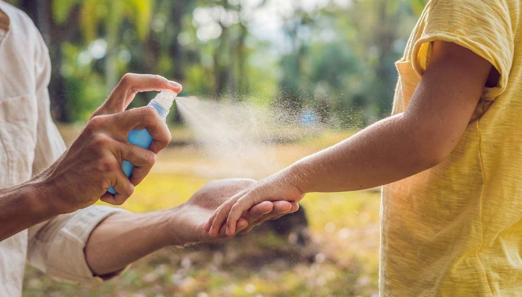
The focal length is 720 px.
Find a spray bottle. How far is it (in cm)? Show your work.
Pixel: (143, 134)
Opposite edges: (110, 192), (169, 91)
Apparent size = √((169 − 110)² + (192 − 91)²) = 117 px
Real size ≈ 12.8 cm
Distance = focal length × real size / apparent size = 720 × 12.8 / 117 = 78.8 cm
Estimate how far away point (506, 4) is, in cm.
72.0
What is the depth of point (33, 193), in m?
0.78
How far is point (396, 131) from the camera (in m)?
0.71
